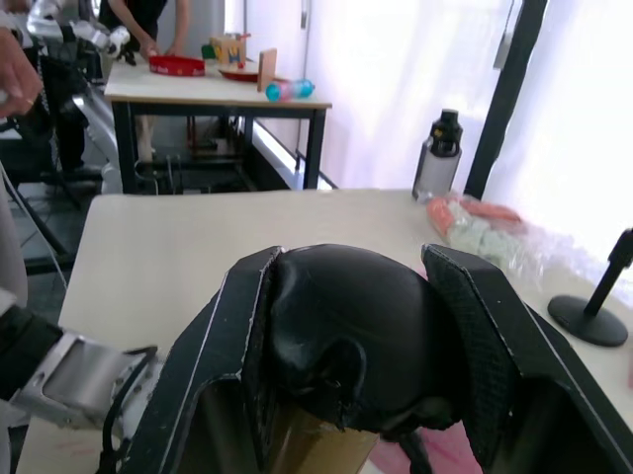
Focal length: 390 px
- Please report the distance between the lens and point column 280, row 371. (Unit: mm) Leave out the unit.
= 66
- Please report the distance between the lens and point column 366, row 371. (Unit: mm) Leave out the unit.
= 61
- Please report the distance between the lens and point column 485, row 16. (Unit: mm) Leave out the unit.
= 973
